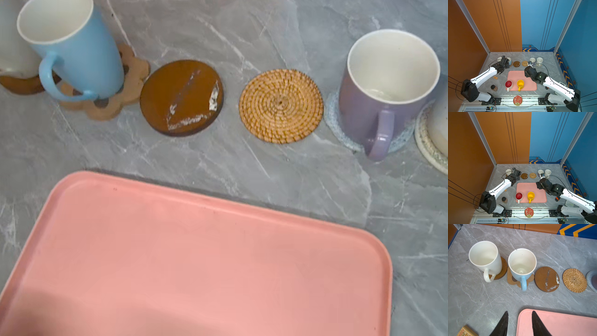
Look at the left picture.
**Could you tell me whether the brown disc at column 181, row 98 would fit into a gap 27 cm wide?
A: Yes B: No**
A

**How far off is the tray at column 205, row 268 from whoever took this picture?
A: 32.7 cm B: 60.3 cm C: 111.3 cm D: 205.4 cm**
A

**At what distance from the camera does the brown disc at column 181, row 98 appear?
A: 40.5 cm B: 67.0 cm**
A

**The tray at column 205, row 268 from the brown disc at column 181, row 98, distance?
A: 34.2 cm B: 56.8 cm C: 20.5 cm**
C

